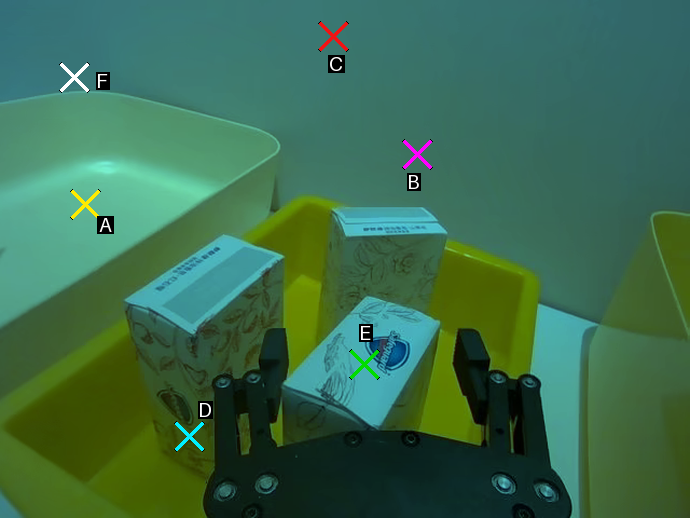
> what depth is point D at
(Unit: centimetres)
approx. 18.7 centimeters
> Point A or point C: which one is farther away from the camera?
point A
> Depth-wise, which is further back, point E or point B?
point B
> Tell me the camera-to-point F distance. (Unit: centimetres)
approx. 48.0 centimeters
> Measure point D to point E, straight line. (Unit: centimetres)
approx. 9.7 centimeters
